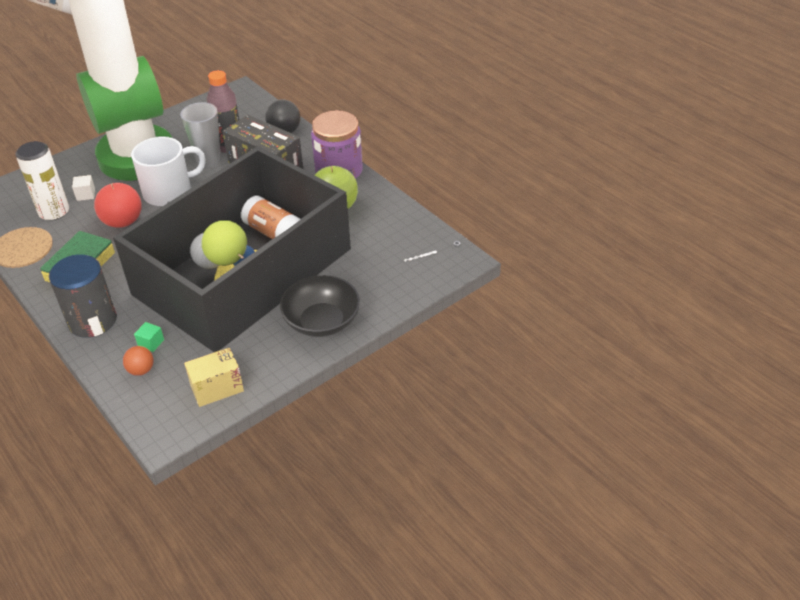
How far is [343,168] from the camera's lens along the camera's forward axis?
1572 mm

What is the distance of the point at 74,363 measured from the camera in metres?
1.36

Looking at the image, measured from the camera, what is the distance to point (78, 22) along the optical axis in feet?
4.87

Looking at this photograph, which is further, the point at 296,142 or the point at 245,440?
the point at 245,440

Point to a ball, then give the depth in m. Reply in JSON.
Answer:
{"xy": [138, 360], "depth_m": 1.309}

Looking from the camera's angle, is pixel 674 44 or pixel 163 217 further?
pixel 674 44

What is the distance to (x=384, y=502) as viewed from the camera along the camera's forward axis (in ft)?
7.12

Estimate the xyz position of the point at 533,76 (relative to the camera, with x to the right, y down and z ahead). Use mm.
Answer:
(510, -854, 3510)

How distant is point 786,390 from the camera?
2387 mm

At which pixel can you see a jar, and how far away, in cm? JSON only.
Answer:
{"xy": [337, 142], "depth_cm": 159.1}

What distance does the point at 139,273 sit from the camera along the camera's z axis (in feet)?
4.55

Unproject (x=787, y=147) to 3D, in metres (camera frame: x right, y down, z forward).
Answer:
(1.328, -0.522, 3.148)

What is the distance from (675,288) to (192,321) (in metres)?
1.72

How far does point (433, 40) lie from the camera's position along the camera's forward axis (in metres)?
3.72

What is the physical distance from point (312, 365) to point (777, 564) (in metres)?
1.28

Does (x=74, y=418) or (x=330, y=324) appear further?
(x=74, y=418)

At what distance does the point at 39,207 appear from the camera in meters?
1.57

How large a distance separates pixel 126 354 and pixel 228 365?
15.8 centimetres

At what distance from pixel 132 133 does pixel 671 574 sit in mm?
1454
